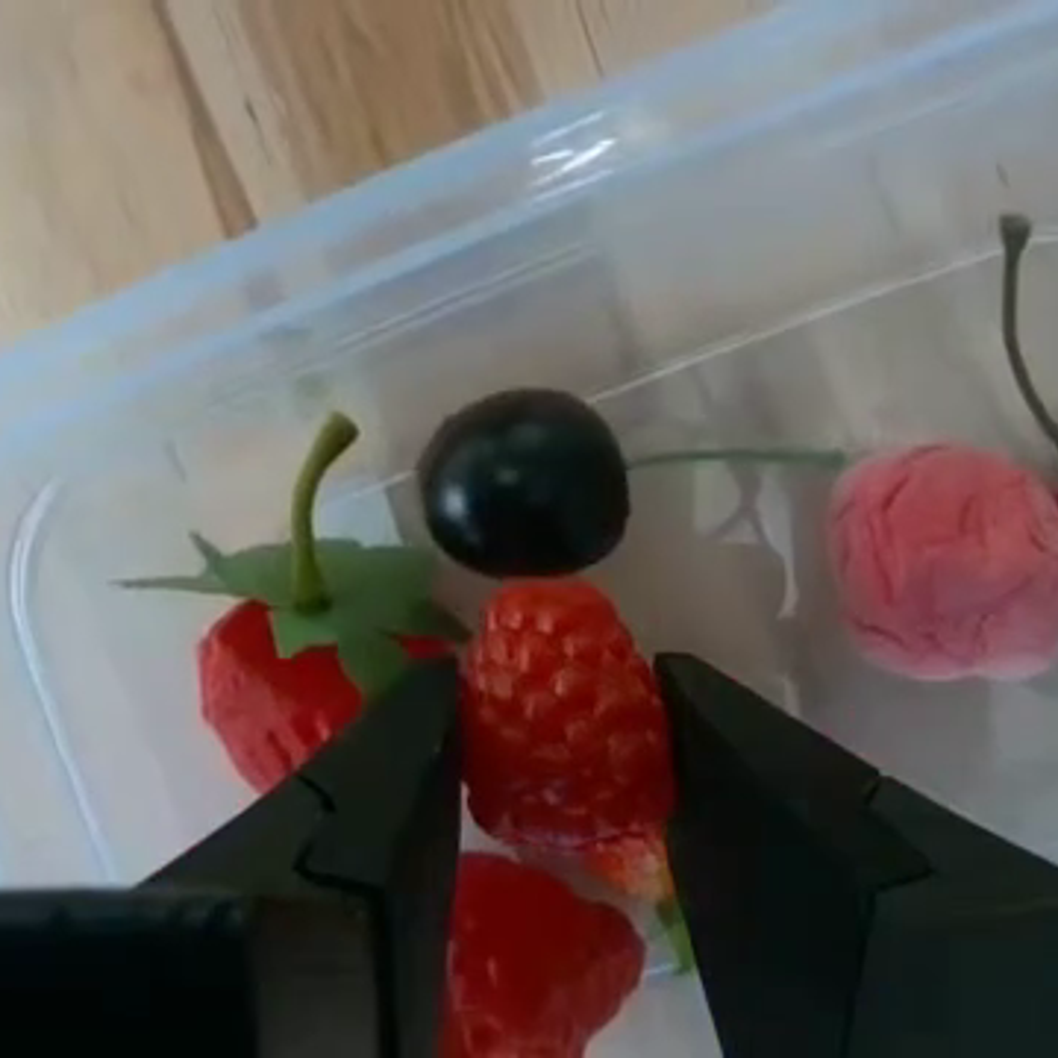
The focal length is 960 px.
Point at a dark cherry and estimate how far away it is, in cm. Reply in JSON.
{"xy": [521, 459], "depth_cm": 11.9}
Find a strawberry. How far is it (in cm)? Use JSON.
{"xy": [542, 944], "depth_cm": 12.0}
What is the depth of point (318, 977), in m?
0.044
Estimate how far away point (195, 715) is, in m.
0.144
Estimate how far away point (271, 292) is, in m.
0.137
